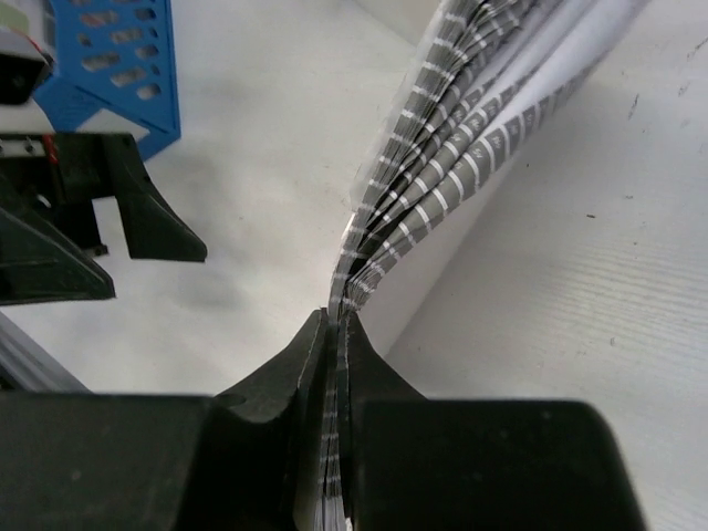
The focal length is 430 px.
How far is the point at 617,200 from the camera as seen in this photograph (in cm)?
24.8

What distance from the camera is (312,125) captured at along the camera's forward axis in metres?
0.38

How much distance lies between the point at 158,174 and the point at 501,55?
1.438 ft

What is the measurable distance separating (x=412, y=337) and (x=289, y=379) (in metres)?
0.22

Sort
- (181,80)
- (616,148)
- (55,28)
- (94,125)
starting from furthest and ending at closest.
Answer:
(181,80) → (94,125) → (55,28) → (616,148)

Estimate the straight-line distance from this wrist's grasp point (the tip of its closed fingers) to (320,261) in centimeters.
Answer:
20.4

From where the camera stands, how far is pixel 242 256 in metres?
0.40

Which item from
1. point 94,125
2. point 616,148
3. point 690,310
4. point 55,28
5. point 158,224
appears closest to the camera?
point 690,310

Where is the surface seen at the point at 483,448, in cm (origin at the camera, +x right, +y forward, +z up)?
(0.9, 3.2, -1.3)

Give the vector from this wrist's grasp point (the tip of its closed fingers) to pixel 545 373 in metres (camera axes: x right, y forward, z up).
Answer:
(0.119, 0.105, -0.043)

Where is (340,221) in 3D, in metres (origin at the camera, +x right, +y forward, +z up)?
(-0.011, 0.346, 0.040)

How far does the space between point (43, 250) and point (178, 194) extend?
0.23m

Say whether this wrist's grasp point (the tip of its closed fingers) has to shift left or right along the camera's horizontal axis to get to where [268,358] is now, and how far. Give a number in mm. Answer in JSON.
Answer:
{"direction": "left", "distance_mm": 66}

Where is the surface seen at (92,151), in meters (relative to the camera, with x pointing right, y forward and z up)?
(-0.197, 0.322, 0.091)

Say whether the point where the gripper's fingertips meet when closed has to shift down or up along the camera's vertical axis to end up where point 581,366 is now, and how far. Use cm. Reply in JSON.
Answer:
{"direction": "down", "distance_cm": 3.7}

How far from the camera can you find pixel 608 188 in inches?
9.90

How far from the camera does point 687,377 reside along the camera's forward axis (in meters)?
0.22

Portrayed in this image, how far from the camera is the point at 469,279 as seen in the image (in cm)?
28.6

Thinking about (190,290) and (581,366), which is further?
(190,290)

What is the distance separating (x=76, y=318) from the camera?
1.718 ft

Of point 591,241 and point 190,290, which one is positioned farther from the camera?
point 190,290

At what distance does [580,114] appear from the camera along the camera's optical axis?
26.4cm

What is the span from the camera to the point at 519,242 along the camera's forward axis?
27.4cm

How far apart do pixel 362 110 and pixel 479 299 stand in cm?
18.3

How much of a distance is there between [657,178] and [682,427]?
133mm

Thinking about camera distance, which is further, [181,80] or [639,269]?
[181,80]

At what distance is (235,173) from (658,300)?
1.165 ft
